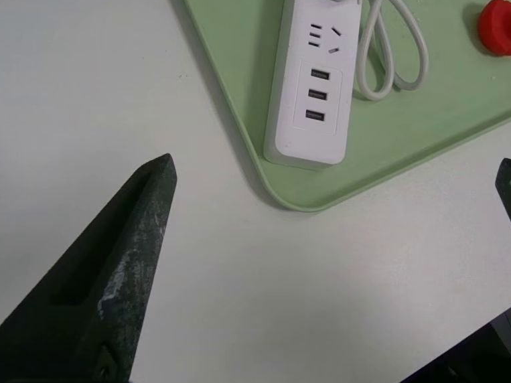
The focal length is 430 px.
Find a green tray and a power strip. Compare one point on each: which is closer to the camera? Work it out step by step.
Green tray: at (484, 88), depth ≈ 36.2 cm
Power strip: at (318, 41), depth ≈ 28.2 cm
Comparison: 28.2 < 36.2
Closer: power strip
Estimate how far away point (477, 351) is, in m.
0.42
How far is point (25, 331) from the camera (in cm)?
6.9
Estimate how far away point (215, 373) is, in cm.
27.4
